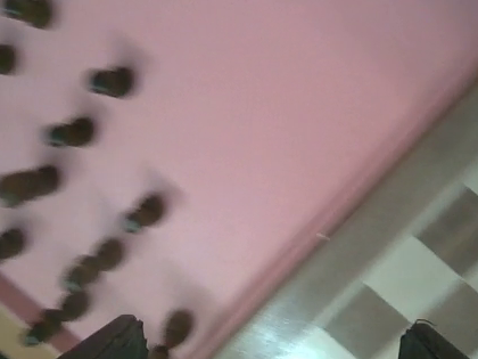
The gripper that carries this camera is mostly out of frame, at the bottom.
Q1. wrist camera: gripper needs up or down to point at the pink tray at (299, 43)?
A1. Up

Q2. How far must the arm move sideways so the gripper is aligned with the pink tray?
A2. Right 0.9 cm

Q3. Along the approach axis, how far is the pink tray ahead of the jaws?
A3. 14.3 cm

